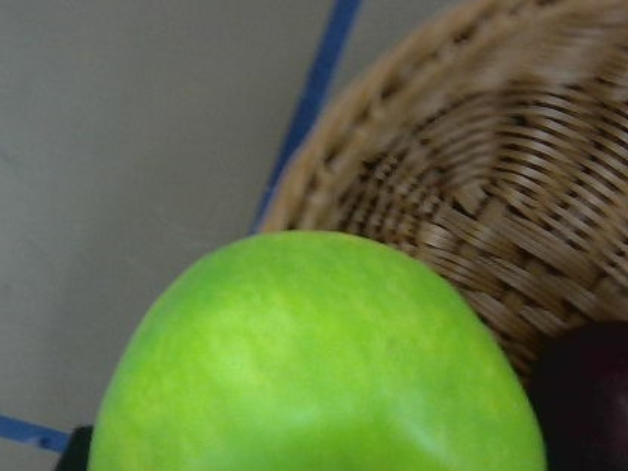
Question: Gripper-frame vertical error to the apple at (310, 400) in meters?
Answer: 0.02 m up.

